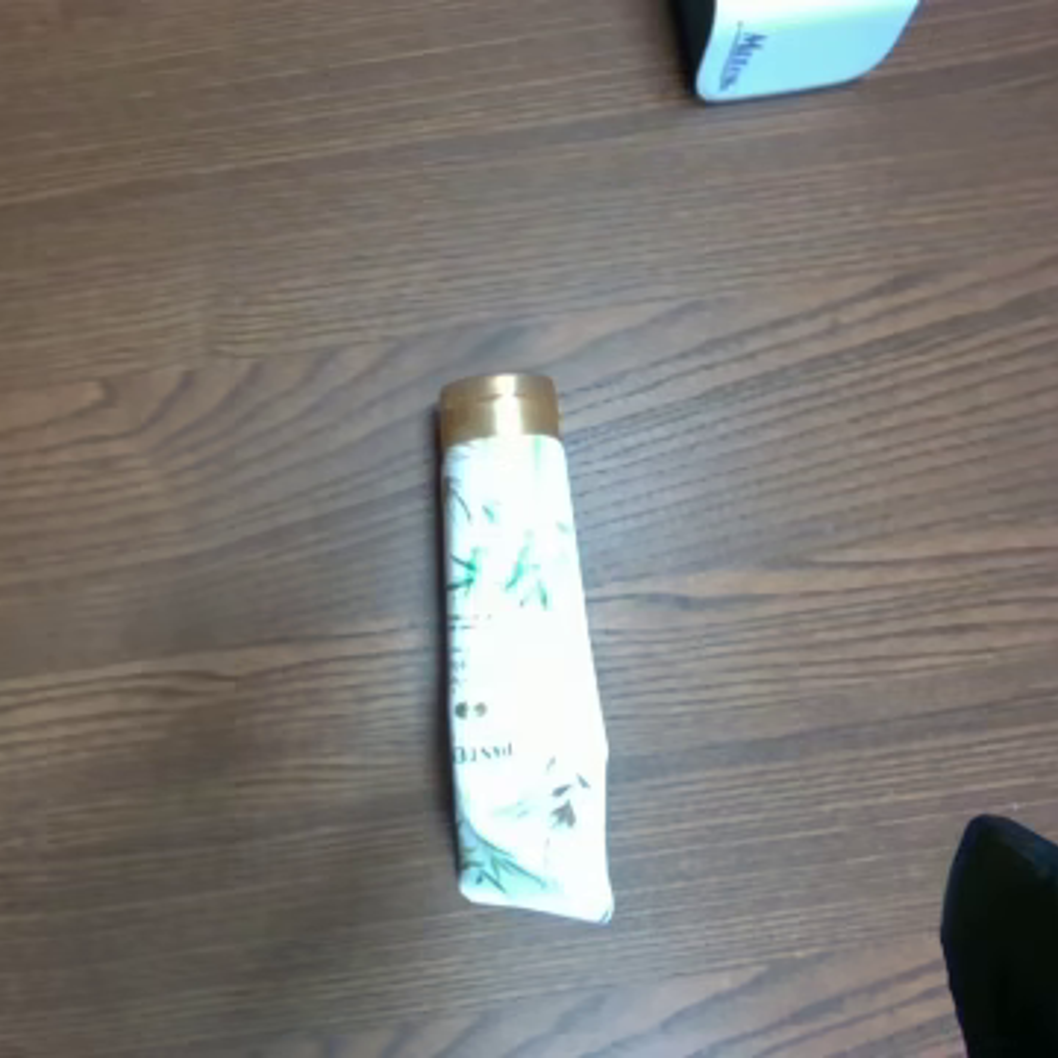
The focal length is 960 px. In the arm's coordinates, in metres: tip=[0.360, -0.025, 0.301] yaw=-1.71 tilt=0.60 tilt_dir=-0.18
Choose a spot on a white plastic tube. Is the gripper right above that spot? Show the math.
White plastic tube: pixel (524, 692)
Spot straight below the gripper: (400, 719)
Offset right in the picture ≈ 0.046 m
Offset up in the picture ≈ 0.012 m
Picture right, in the arm's axes = (cos(yaw), sin(yaw)) = (cos(-1.71), sin(-1.71)) = (-0.139, -0.990)
Picture up, in the arm's axes = (-sin(yaw), cos(yaw)) = (0.990, -0.139)
Move = offset right * picture right + offset up * picture up = 0.046 * (-0.139, -0.990) + 0.012 * (0.990, -0.139) = (0.005, -0.047) m
Goal = tip + move = (0.360, -0.025) + (0.005, -0.047) = (0.365, -0.072) m
Distance to move = sqrt(0.005^2 + (-0.047)^2) = 0.047 m
Lined up (within 0.02 m)? 0.047 >= 0.02, so no
